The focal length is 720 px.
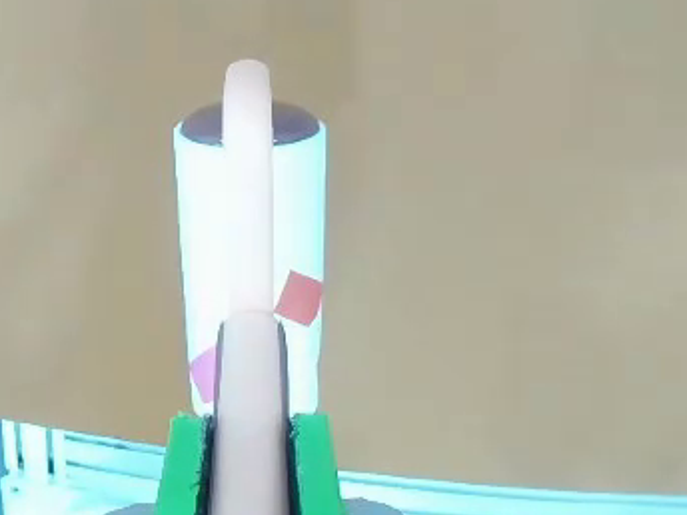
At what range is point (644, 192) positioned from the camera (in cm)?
40.5

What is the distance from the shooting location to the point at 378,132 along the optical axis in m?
0.388

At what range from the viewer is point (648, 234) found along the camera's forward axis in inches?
16.35

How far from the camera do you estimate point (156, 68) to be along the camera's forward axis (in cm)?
37.1

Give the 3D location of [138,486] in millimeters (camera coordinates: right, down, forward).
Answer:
(-175, 201, 592)

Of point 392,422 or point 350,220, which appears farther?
point 392,422

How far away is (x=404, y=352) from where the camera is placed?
44.3 centimetres

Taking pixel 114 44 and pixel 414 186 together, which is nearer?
pixel 114 44

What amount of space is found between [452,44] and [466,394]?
217 mm

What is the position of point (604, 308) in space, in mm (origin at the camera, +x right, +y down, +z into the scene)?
(164, 31, 434)

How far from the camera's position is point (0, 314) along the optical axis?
429mm

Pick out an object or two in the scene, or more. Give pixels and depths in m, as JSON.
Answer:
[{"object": "table", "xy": [562, 76], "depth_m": 0.378}, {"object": "lint roller", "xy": [246, 246], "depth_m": 0.174}]

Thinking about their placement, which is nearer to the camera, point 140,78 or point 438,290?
point 140,78

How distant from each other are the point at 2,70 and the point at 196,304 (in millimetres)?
253

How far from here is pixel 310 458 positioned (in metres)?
0.131

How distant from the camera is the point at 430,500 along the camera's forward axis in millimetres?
607

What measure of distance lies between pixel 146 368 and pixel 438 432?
19.5 cm

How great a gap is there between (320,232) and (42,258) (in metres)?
0.272
